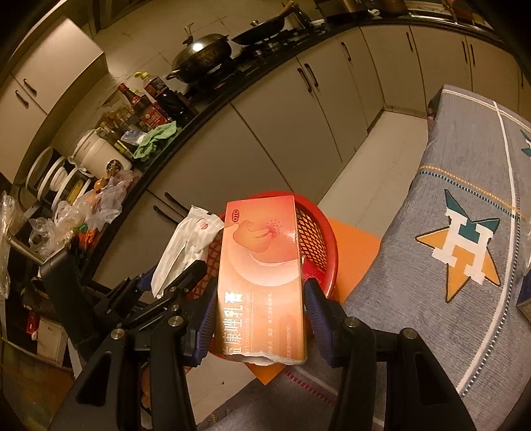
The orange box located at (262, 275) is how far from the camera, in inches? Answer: 4.3in.
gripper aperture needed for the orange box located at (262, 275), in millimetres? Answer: 47mm.
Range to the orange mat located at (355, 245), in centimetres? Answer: 34.6cm.
